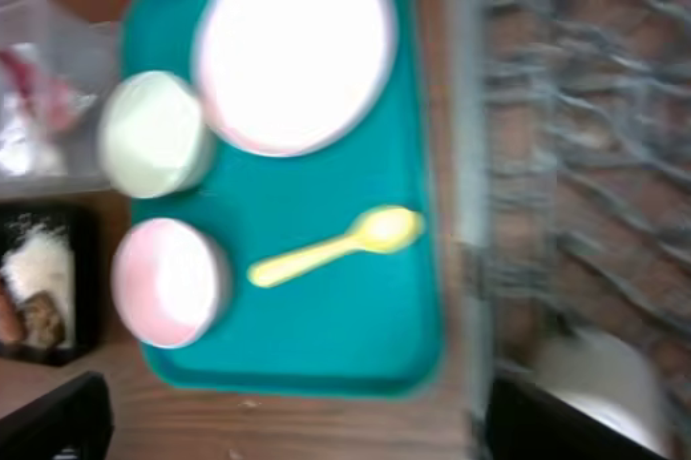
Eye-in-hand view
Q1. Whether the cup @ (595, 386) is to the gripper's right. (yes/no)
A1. yes

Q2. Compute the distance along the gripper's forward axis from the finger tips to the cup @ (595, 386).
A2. 9.6 centimetres

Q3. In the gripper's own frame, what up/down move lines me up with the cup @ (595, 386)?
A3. down by 8.8 centimetres

